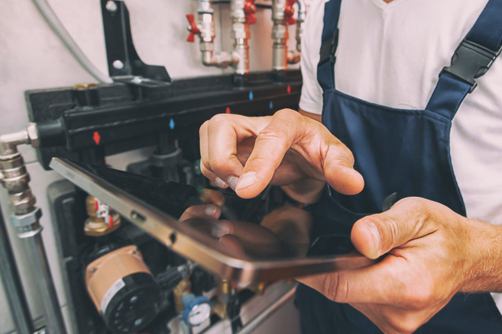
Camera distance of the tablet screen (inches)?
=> approximately 10.6 inches
